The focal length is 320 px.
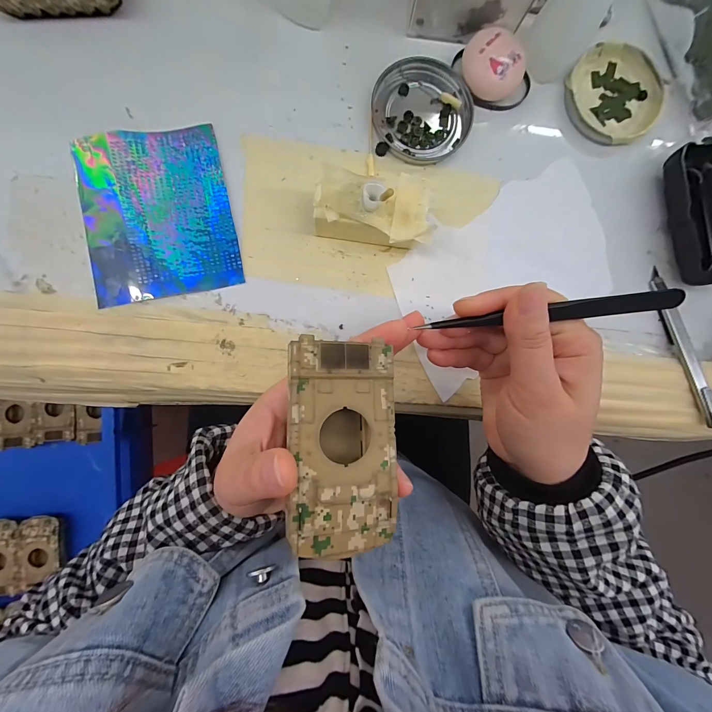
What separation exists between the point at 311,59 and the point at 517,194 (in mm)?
195

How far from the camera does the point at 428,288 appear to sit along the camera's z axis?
25.5cm

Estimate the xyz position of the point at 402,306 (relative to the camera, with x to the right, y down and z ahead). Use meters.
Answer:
(0.037, -0.039, 0.254)

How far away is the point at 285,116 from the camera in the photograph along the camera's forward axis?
9.88 inches

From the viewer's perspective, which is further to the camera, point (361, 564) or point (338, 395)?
point (361, 564)

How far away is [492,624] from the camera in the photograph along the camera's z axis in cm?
17.0

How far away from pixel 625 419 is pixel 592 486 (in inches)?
5.05

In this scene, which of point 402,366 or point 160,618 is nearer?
point 160,618

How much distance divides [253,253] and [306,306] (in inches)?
2.22

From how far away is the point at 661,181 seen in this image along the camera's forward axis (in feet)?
0.878

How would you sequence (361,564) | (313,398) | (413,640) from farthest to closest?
(361,564) → (413,640) → (313,398)

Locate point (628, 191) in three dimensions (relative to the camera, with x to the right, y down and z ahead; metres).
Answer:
(0.228, -0.138, 0.271)

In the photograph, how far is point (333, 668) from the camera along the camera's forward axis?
0.150 meters

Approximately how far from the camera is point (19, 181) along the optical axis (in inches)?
9.22

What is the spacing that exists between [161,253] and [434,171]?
0.220 metres

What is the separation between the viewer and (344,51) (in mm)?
255

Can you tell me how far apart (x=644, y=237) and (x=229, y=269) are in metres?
0.341

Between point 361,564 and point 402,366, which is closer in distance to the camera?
point 361,564

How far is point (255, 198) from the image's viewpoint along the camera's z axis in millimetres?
246

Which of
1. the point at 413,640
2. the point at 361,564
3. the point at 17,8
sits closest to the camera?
the point at 413,640

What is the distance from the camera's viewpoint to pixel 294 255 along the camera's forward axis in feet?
0.816

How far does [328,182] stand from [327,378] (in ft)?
0.461

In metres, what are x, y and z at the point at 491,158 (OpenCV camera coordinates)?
(0.112, -0.163, 0.265)
